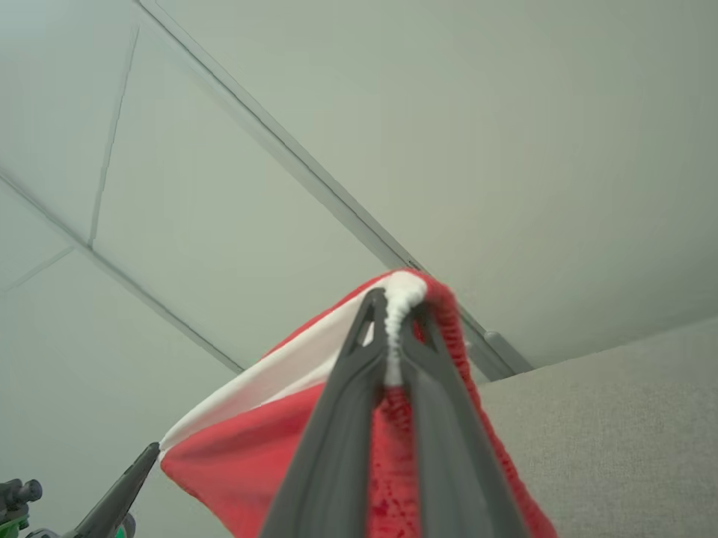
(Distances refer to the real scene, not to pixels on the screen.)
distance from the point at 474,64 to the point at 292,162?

34.8 cm

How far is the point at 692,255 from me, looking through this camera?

51.6 cm

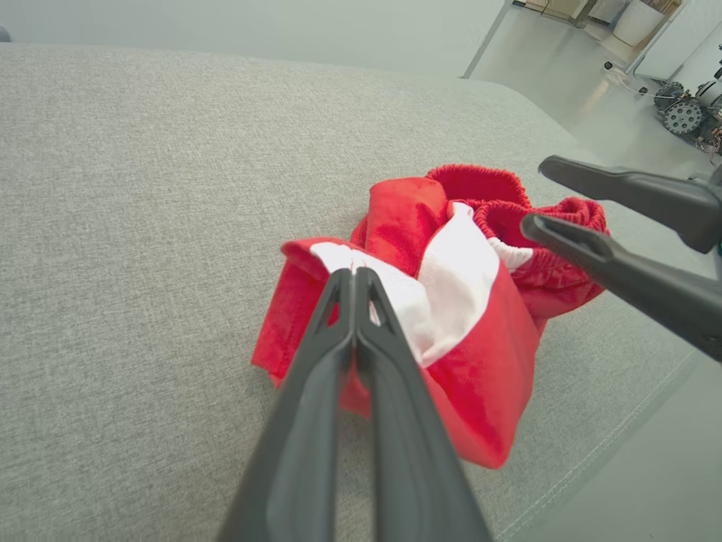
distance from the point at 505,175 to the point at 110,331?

23.5 cm

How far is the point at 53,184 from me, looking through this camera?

18.6 cm

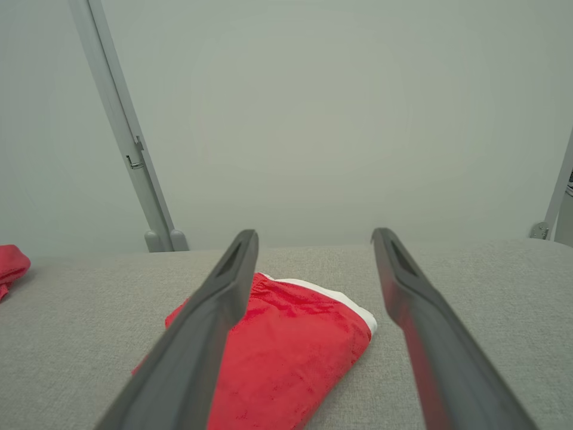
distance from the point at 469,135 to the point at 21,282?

80.8 cm

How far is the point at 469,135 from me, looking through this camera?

56.7 cm

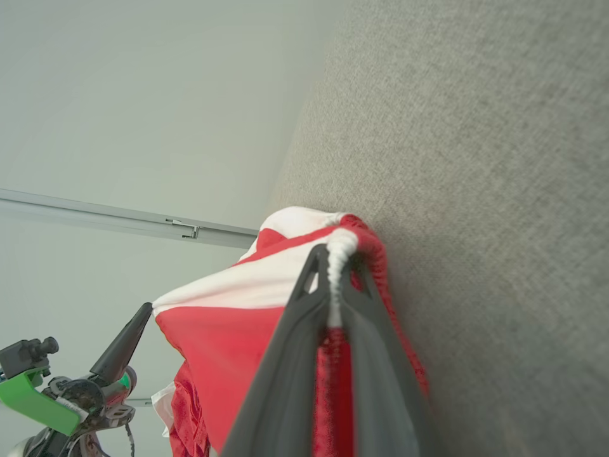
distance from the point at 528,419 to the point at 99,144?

73.2 cm

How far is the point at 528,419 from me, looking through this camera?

7.5 cm

